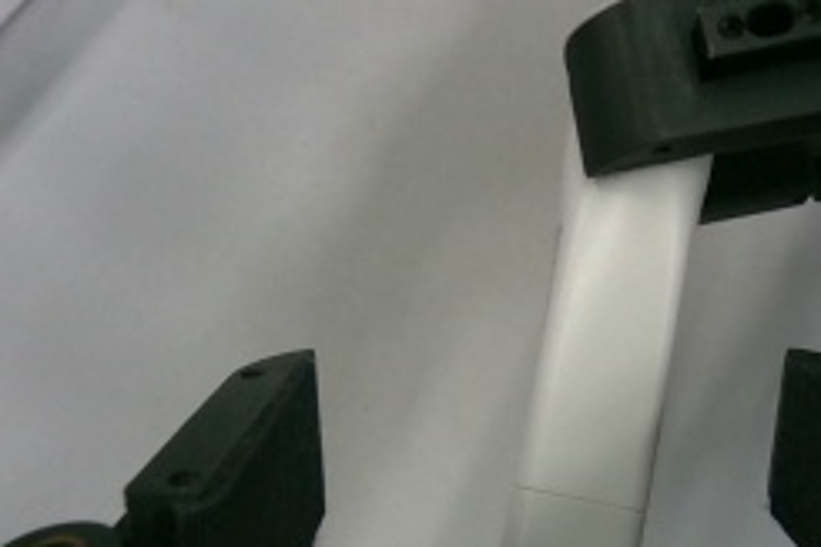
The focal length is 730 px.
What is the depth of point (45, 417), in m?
0.189
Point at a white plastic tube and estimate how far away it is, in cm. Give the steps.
Pixel: (635, 209)
Endpoints: (541, 354), (664, 375)
Size in pixels = √((664 − 541)² + (375 − 354)²) = 125 px
Physical size ≈ 1.8 cm
Depth = focal length × physical size / size in pixels = 730 × 1.8 / 125 = 10.5 cm
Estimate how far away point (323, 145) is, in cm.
22.6
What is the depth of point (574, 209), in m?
0.110
